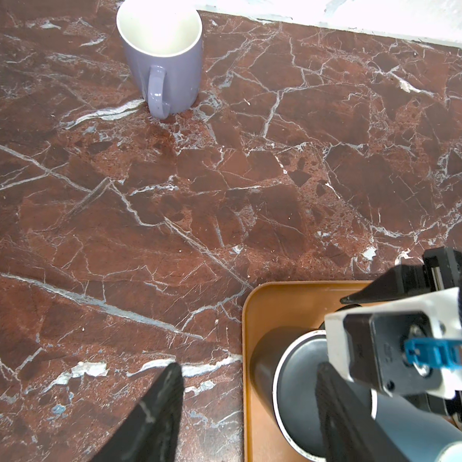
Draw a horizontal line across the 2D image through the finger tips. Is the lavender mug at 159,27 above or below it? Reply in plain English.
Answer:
In the 2D image, the lavender mug at 159,27 is above the finger tips.
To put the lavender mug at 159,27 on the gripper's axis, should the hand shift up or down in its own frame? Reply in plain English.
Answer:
You'd move up.
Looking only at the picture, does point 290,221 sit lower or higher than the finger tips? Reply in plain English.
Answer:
Point 290,221 is higher in the picture.
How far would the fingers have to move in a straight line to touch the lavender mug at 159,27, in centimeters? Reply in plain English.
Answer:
Estimated at 36.6 centimetres.
